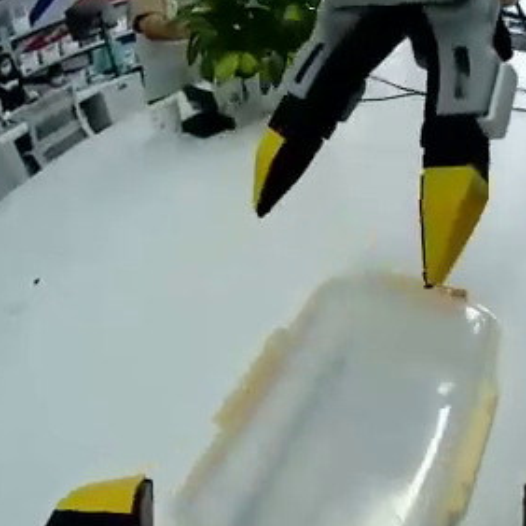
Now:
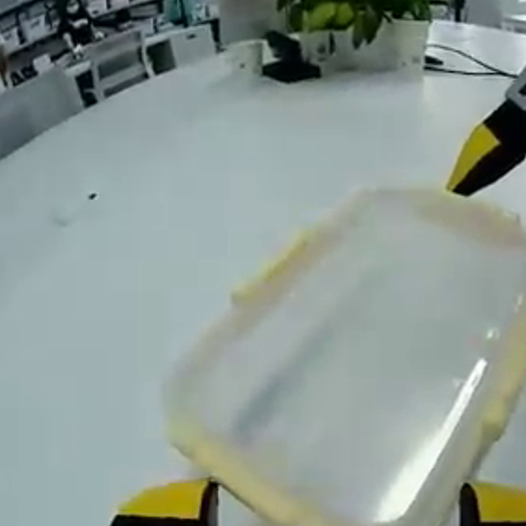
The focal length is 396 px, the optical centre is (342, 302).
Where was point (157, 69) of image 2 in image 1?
[93, 125]
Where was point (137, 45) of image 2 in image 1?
[70, 102]
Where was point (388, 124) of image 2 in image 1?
hidden
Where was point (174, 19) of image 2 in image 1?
[104, 70]
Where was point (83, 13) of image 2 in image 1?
[15, 73]
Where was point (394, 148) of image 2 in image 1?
[300, 197]
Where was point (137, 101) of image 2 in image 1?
[72, 170]
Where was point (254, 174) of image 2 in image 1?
[175, 244]
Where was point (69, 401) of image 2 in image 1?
[45, 473]
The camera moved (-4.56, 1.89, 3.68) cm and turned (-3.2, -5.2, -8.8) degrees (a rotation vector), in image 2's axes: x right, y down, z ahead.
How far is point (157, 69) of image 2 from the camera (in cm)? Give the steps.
Same point in image 1: (93, 125)
Lens distortion: too large to triangulate
Depth ~ 262.2 cm
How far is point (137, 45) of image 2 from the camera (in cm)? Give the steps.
Same point in image 1: (70, 102)
Lens distortion: too large to triangulate
Depth ~ 231.0 cm
